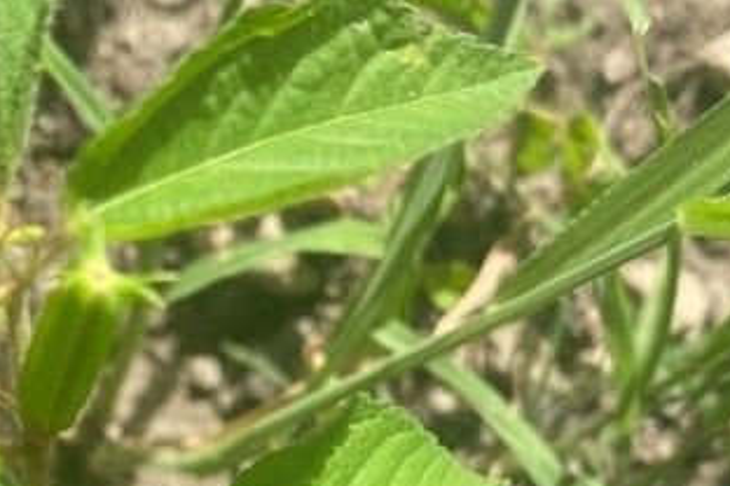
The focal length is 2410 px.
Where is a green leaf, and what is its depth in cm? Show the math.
Position in the image: (295, 113)
Opposite edges: (71, 183), (525, 57)
Span in the image = sqrt((525 - 71)^2 + (183 - 57)^2) = 471 px
Actual span ≈ 4.3 cm
Depth = focal length * actual span / span in the image = 2410 * 4.3 / 471 = 22.0 cm
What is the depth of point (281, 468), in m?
0.237
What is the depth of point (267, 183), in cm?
21.8
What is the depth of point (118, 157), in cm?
21.9
